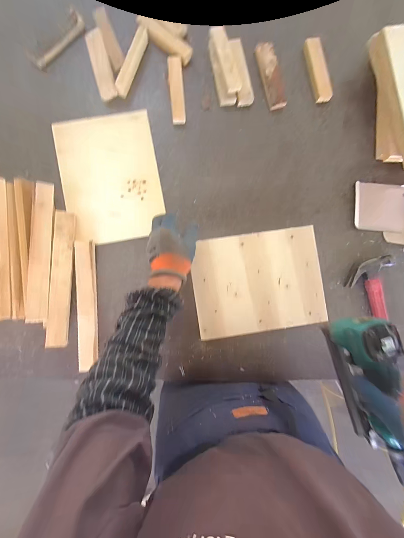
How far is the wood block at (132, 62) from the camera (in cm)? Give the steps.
Edges: (145, 28), (118, 95)
Physical size ≈ 17.6 cm
Size in the image = √((145 - 118)² + (95 - 28)²) = 72 px
Focal length ≈ 230 px
Depth = focal length × physical size / size in the image = 230 × 17.6 / 72 = 56.2 cm
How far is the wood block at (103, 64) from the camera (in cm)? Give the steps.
Edges: (92, 29), (111, 101)
Physical size ≈ 18.0 cm
Size in the image = √((111 - 92)² + (101 - 29)²) = 74 px
Depth = focal length × physical size / size in the image = 230 × 18.0 / 74 = 55.9 cm
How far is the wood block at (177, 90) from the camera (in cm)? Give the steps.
Edges: (173, 55), (179, 125)
Physical size ≈ 17.4 cm
Size in the image = √((179 - 173)² + (125 - 55)²) = 70 px
Depth = focal length × physical size / size in the image = 230 × 17.4 / 70 = 57.2 cm
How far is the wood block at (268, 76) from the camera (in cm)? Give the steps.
Edges: (262, 42), (279, 109)
Physical size ≈ 17.6 cm
Size in the image = √((279 - 262)² + (109 - 42)²) = 69 px
Depth = focal length × physical size / size in the image = 230 × 17.6 / 69 = 58.7 cm
